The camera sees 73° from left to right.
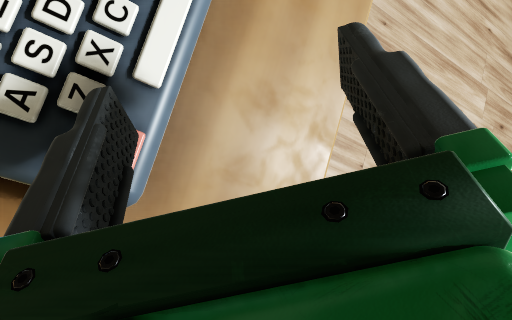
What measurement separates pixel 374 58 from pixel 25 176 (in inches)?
6.59

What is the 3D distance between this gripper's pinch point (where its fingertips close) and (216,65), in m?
0.124

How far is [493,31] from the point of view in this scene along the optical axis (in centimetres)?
191.8

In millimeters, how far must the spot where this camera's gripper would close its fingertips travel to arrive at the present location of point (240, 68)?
131

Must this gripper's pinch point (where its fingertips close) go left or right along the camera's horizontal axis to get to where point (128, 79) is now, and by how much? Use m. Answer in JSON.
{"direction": "left", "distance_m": 0.058}

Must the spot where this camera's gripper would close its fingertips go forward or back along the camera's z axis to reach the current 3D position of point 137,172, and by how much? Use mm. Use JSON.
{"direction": "forward", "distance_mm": 41}

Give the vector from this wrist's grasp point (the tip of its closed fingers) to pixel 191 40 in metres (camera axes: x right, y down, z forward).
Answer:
(-0.027, -0.040, 0.058)

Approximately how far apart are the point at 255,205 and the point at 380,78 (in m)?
0.064

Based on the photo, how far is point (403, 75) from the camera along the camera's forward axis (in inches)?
4.06

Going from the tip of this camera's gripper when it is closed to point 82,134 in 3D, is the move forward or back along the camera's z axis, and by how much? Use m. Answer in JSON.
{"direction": "back", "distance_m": 0.030}

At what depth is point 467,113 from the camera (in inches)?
70.92

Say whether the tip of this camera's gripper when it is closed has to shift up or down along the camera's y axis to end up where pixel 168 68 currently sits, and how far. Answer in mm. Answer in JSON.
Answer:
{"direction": "up", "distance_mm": 20}

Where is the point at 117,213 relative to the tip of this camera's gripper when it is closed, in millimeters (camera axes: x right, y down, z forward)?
(-37, 51, -28)

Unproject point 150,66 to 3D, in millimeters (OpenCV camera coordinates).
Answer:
(-58, -51, 189)

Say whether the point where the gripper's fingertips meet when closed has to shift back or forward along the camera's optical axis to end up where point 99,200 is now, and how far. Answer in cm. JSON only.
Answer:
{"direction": "back", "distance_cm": 3.5}

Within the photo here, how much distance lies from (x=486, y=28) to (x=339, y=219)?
2.329 m

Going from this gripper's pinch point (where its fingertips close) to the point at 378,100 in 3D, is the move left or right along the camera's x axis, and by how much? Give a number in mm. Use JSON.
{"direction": "right", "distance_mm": 47}

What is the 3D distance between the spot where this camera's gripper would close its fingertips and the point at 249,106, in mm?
128

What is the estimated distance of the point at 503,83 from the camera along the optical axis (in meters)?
1.954

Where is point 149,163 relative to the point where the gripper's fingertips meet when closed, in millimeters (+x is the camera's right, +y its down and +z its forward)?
(-49, 34, 47)
